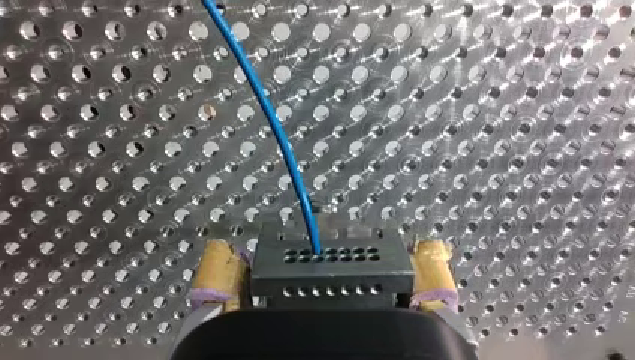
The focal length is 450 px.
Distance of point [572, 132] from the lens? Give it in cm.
25 centimetres
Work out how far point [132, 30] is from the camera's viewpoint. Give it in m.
0.22 metres
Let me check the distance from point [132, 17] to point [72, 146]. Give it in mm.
76 millimetres
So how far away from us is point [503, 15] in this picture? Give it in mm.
220 millimetres
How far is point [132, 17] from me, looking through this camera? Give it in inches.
8 inches
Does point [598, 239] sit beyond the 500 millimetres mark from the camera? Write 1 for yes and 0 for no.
0
